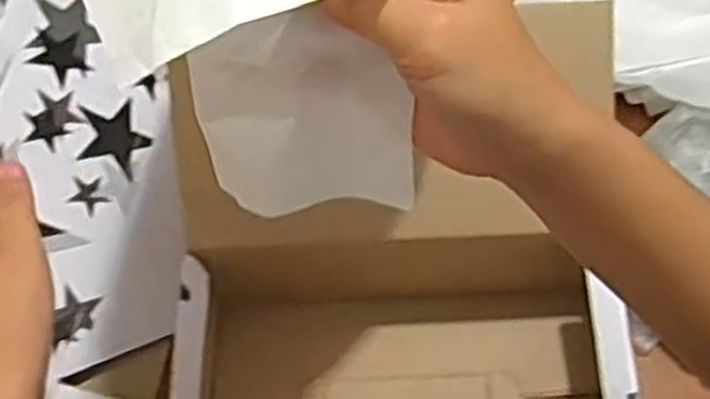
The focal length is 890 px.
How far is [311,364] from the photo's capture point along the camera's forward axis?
0.642 meters

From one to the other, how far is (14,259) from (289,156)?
5.39 inches

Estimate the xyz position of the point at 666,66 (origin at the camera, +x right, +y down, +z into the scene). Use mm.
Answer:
(249, -106, 701)

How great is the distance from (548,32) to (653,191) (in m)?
0.270

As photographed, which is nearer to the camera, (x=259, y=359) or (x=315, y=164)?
(x=315, y=164)

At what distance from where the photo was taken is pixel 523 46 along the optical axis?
306mm

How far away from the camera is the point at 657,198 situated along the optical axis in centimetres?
31.7

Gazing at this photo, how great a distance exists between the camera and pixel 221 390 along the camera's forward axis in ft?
2.070

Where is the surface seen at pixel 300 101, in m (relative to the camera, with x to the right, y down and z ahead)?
(-0.020, -0.036, 0.337)

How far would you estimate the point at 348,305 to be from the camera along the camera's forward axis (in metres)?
0.666

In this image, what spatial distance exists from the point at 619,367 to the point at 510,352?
0.396ft

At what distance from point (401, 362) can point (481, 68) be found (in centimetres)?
37.5

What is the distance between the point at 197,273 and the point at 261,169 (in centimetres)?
24.8

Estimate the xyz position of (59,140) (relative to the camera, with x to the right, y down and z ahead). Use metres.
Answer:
(-0.210, -0.041, 0.654)

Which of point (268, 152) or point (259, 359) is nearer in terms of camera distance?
point (268, 152)

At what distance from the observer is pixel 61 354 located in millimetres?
614

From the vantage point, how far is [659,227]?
318mm

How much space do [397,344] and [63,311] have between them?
0.767 ft

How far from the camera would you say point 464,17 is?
295 mm

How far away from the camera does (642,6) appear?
2.477 feet
